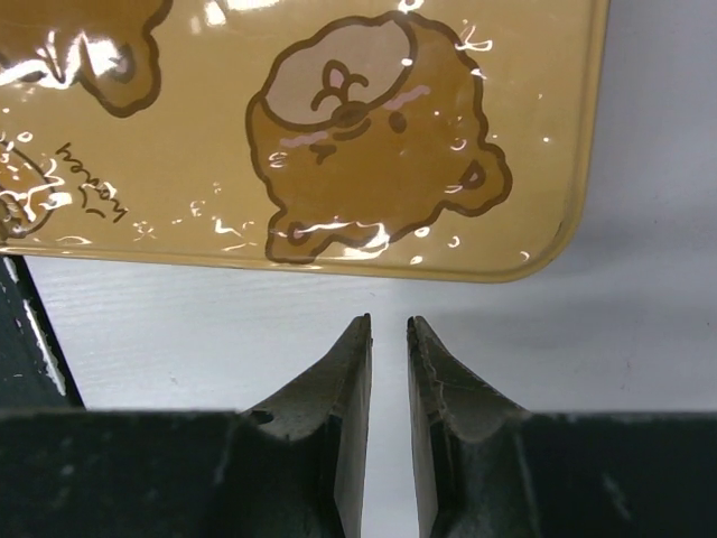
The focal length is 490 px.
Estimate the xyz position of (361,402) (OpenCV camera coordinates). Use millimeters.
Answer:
(1, 28, 100)

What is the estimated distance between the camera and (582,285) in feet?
0.527

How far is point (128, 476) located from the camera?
0.108 ft

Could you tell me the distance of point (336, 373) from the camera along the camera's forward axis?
97mm

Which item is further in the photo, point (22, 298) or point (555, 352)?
point (22, 298)

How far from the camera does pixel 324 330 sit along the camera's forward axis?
0.622 ft

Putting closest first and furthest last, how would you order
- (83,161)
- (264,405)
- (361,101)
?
(264,405), (361,101), (83,161)

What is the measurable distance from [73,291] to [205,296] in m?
0.063

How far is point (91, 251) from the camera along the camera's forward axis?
5.31 inches

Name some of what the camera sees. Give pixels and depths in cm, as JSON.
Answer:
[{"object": "tin", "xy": [257, 135], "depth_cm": 11.5}]

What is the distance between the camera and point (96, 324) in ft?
0.711

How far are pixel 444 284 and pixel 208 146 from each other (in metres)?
0.092

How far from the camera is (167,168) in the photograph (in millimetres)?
123

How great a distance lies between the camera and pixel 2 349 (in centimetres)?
23.4

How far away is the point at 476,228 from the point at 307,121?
0.045 metres

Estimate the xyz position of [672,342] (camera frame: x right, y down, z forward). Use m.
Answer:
(0.108, 0.025, 0.158)

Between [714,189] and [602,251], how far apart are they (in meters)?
0.038

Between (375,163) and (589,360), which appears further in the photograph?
(589,360)
